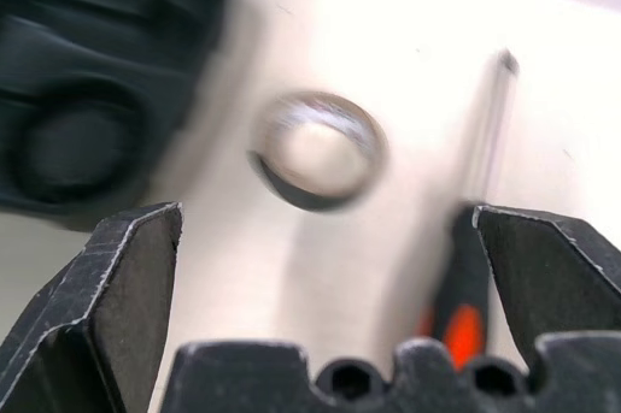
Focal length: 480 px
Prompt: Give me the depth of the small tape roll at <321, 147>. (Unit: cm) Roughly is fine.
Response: The depth of the small tape roll at <321, 147> is 20 cm.

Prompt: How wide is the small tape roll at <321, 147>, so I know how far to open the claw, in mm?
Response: The width across the small tape roll at <321, 147> works out to 52 mm.

